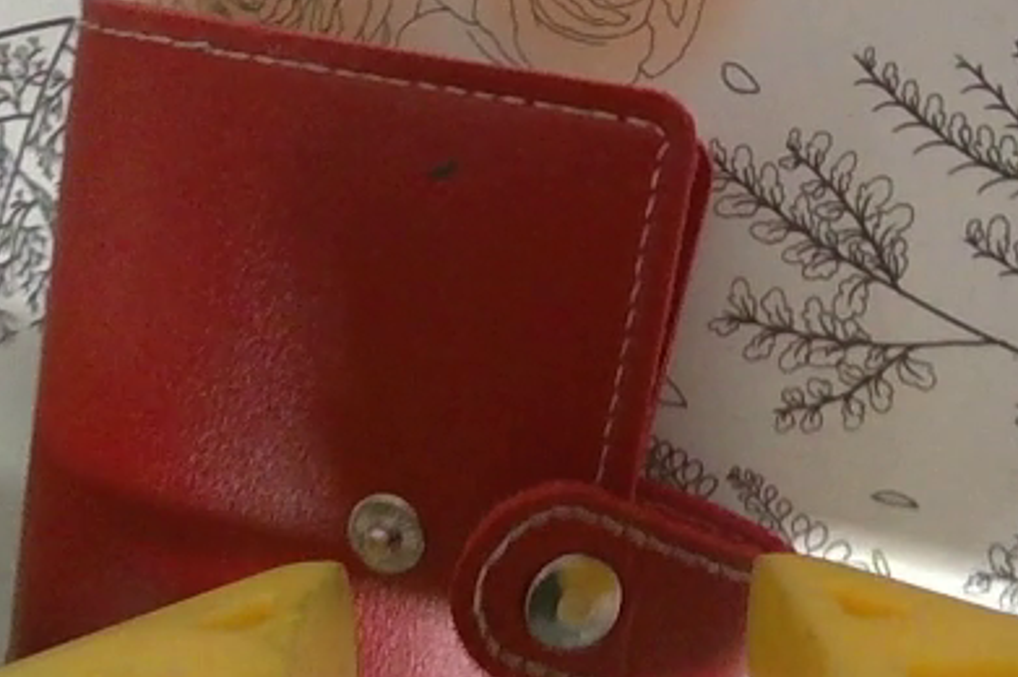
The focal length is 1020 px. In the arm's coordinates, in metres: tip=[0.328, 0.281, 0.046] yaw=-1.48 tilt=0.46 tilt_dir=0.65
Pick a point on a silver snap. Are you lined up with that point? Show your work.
Silver snap: at (574, 597)
Spot straight below the gripper: (567, 578)
Gap right in the image ~ 0.001 m
Gap up in the image ~ -0.002 m
Image right, in the arm's axes = (cos(yaw), sin(yaw)) = (cos(-1.48), sin(-1.48)) = (0.091, -0.996)
Image up, in the arm's axes = (-sin(yaw), cos(yaw)) = (0.996, 0.091)
Move = gap right * image right + gap up * image up = 0.001 * (0.091, -0.996) + (-0.002) * (0.996, 0.091) = (-0.002, -0.001) m
New position = tip + move = (0.328, 0.281) + (-0.002, -0.001) = (0.326, 0.280) m
Distance to move = sqrt((-0.002)**2 + (-0.001)**2) = 0.002 m
Lined up (within 0.02 m)? 0.002 < 0.02, so yes
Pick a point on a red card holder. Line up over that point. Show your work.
Red card holder: at (360, 272)
Spot straight below the gripper: (567, 578)
Gap right in the image ~ -0.021 m
Gap up in the image ~ 0.030 m
Image right, in the arm's axes = (cos(yaw), sin(yaw)) = (cos(-1.48), sin(-1.48)) = (0.091, -0.996)
Image up, in the arm's axes = (-sin(yaw), cos(yaw)) = (0.996, 0.091)
Move = gap right * image right + gap up * image up = -0.021 * (0.091, -0.996) + 0.030 * (0.996, 0.091) = (0.028, 0.024) m
New position = tip + move = (0.328, 0.281) + (0.028, 0.024) = (0.356, 0.305) m
Distance to move = sqrt(0.028**2 + 0.024**2) = 0.037 m
Lined up before moving (within 0.02 m)? 0.037 >= 0.02, so no
